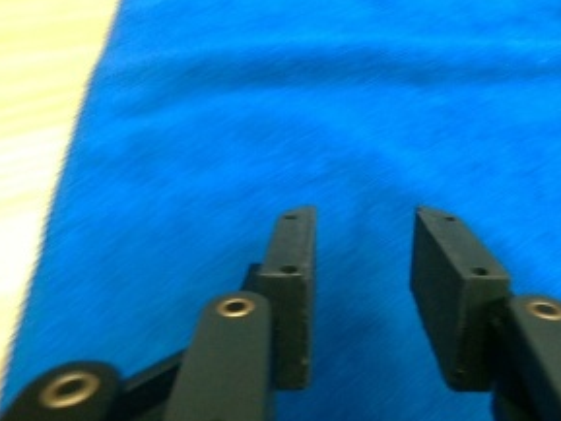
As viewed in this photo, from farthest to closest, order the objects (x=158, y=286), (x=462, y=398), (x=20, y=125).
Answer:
(x=20, y=125) → (x=158, y=286) → (x=462, y=398)

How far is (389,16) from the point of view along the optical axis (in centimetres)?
19.7

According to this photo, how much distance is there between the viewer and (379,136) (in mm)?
163

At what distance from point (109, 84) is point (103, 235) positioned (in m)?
0.069

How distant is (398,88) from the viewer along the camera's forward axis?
17.6 centimetres

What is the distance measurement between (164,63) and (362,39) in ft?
0.278

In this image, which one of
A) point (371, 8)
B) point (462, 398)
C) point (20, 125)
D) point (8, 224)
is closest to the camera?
point (462, 398)

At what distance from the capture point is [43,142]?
0.549 ft

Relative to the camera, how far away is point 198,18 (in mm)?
197

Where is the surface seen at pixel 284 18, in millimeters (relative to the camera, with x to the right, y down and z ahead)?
(2, -88, 196)

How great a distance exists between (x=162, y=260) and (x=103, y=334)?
25 millimetres

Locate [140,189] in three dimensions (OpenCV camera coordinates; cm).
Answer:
(-4.8, -0.7, 15.3)

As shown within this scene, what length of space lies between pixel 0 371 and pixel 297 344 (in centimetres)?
9.4

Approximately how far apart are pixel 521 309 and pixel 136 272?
9.8cm

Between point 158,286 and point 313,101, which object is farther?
point 313,101

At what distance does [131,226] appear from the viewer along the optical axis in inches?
5.58

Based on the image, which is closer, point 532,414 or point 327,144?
point 532,414

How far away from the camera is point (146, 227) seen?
137 mm

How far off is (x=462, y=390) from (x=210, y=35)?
6.77 inches

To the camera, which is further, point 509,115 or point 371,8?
point 371,8

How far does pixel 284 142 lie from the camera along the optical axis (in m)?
0.160

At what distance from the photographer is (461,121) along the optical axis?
0.168 meters

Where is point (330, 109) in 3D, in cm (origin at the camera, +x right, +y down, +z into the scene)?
(2.1, -4.1, 16.9)
